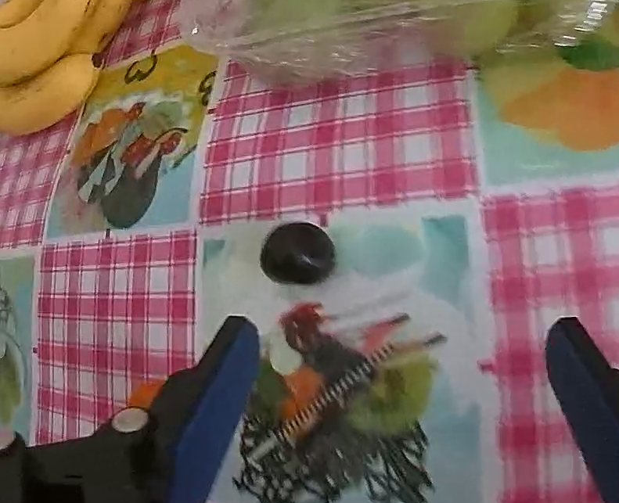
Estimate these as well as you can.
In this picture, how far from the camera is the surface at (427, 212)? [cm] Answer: 17.7 cm, roughly.
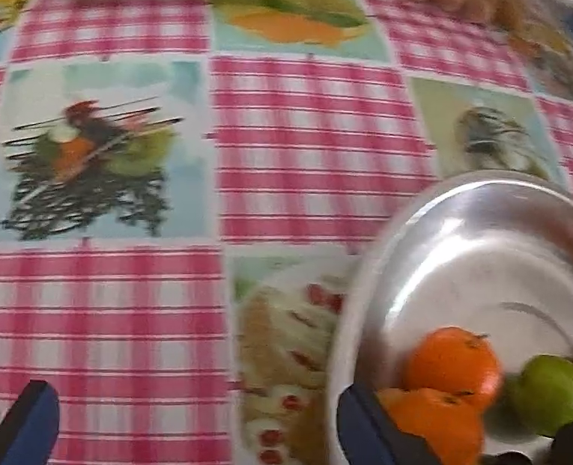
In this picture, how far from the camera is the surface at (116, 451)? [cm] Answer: 15.6 cm, roughly.
